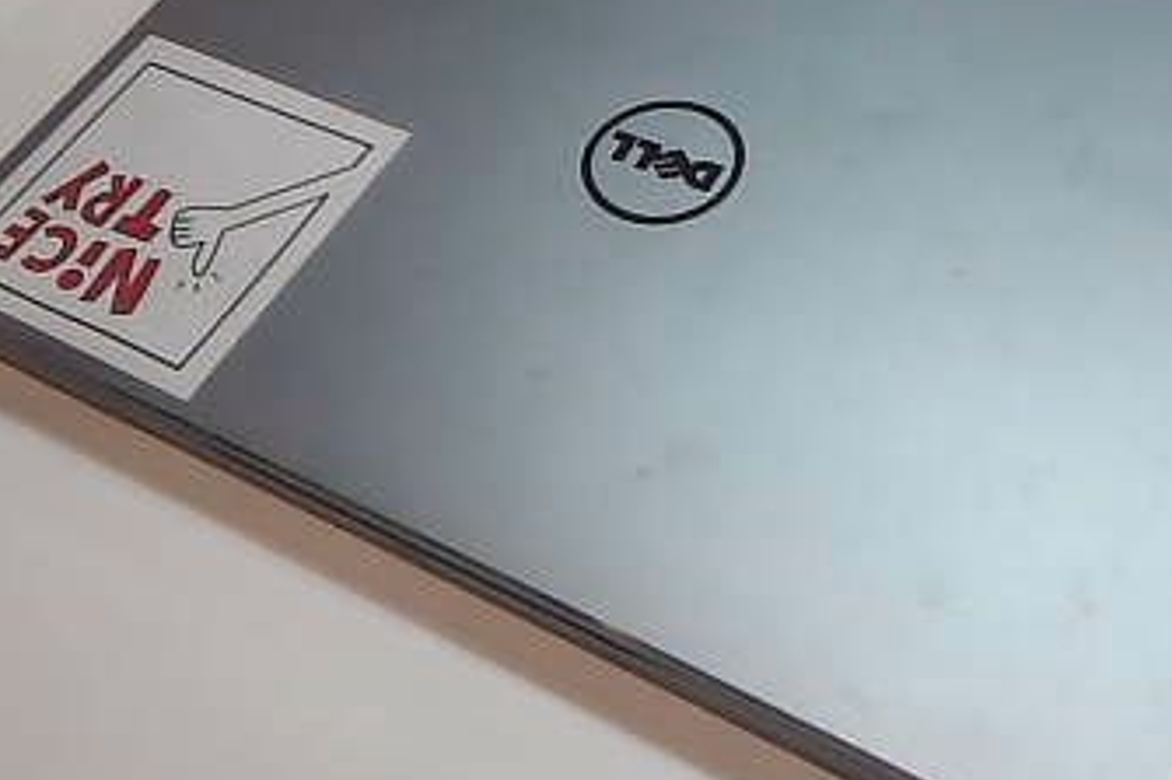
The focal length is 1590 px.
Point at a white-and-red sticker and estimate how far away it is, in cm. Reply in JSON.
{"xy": [169, 204], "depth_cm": 40.4}
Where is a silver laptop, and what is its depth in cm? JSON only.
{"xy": [830, 288], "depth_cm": 36.2}
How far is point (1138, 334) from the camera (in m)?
0.34
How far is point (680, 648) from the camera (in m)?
0.32
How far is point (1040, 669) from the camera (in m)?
0.30
